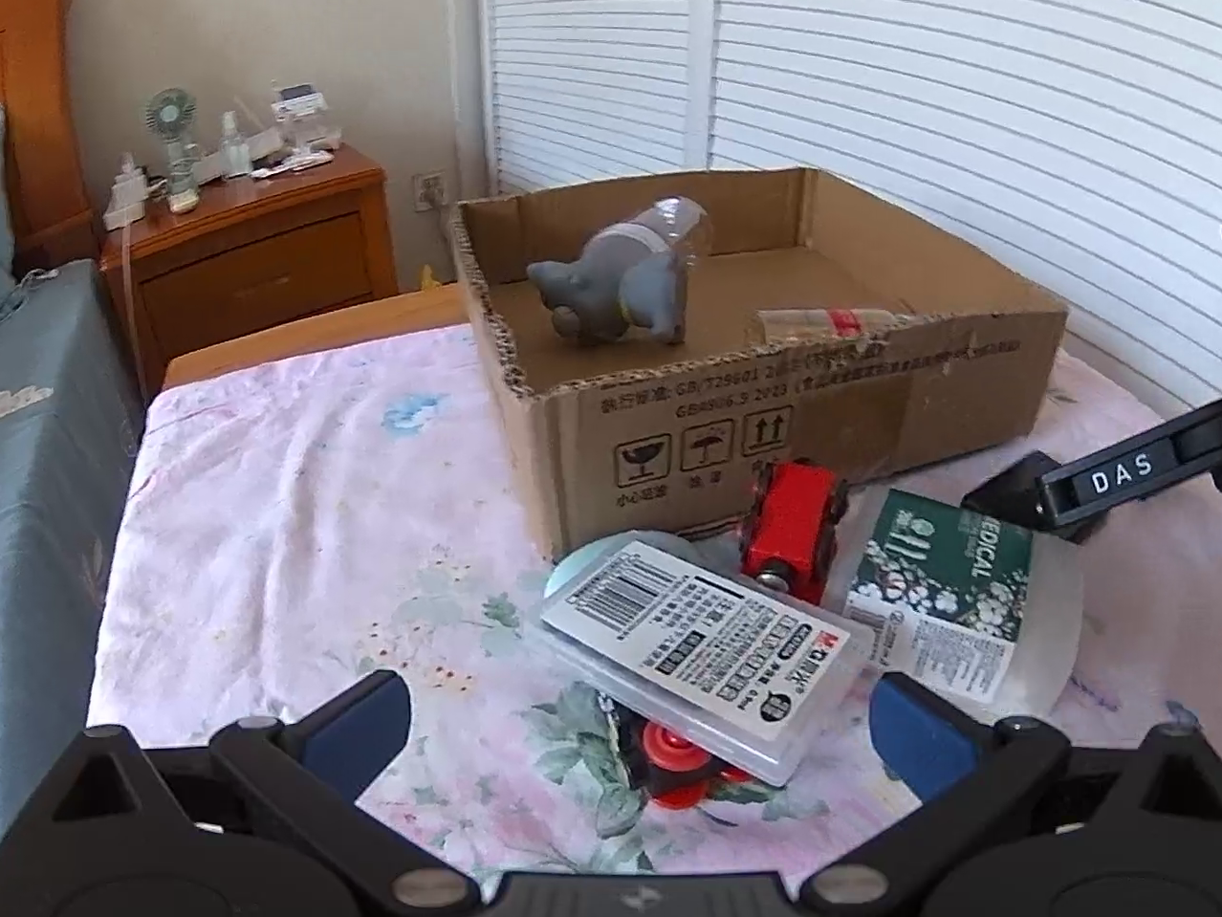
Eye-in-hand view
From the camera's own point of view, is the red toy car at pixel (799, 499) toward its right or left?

right

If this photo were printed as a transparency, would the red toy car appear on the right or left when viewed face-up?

right

